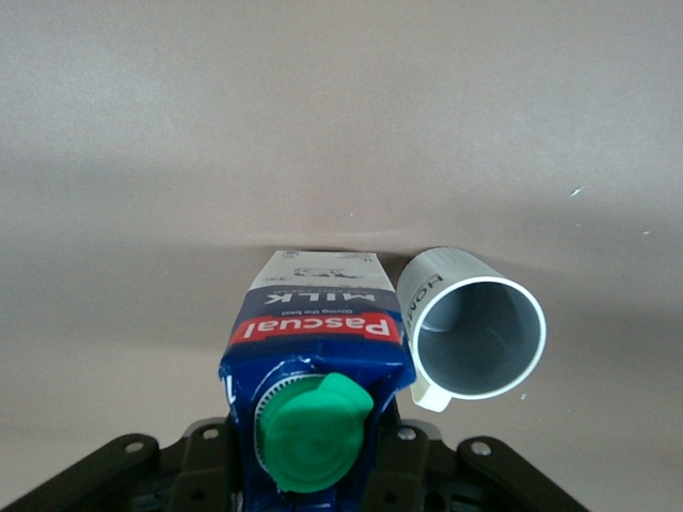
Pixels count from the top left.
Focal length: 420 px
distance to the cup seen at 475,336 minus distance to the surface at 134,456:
215 mm
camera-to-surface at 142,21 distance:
289 mm
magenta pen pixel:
no magenta pen visible
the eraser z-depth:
no eraser visible
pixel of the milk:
315,341
